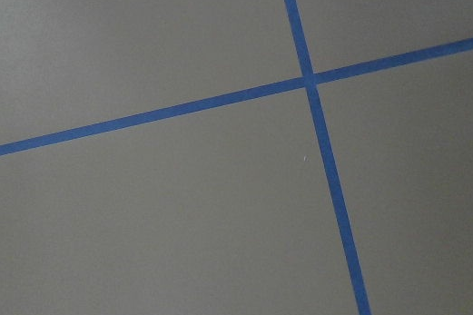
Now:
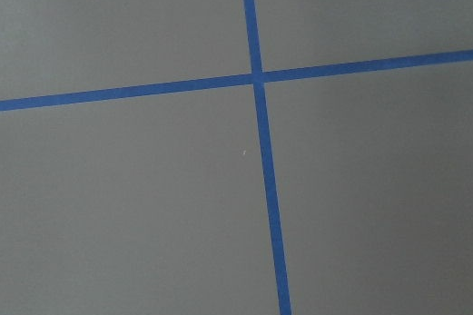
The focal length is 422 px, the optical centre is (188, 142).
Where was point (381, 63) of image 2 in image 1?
[440, 50]
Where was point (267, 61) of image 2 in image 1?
[316, 62]
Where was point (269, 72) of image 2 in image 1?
[320, 73]
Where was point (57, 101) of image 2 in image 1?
[111, 127]
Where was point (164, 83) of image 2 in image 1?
[214, 97]
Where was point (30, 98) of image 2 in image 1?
[85, 127]
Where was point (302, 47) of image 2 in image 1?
[353, 43]
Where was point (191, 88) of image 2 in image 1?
[242, 99]
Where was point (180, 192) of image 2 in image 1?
[243, 205]
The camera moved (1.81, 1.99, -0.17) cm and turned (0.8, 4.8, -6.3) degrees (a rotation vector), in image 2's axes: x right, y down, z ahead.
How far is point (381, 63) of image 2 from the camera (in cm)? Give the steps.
Same point in image 1: (440, 50)
Lens distortion: small
With the camera's turn undone = (440, 50) rotated by (-0.8, -4.8, 6.3) degrees = (401, 85)
Disparity in y = 85 − 63 = 22 px
Pixels from centre = 85 − 142 = -57 px
Depth = (focal length × move down − pixels from centre × move ahead) ÷ disparity = (422 × 1.99 − (-57) × (-0.17)) ÷ 22 = (839.78 − 9.69) ÷ 22 = 830.09 ÷ 22 = 37.7 cm
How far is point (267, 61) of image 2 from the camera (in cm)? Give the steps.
Same point in image 1: (316, 62)
Lens distortion: small
With the camera's turn undone = (316, 62) rotated by (-0.8, -4.8, 6.3) degrees = (285, 82)
Disparity in y = 82 − 61 = 21 px
Pixels from centre = 82 − 142 = -60 px
Depth = (focal length × move down − pixels from centre × move ahead) ÷ disparity = (422 × 1.99 − (-60) × (-0.17)) ÷ 21 = (839.78 − 10.2) ÷ 21 = 829.58 ÷ 21 = 39.5 cm
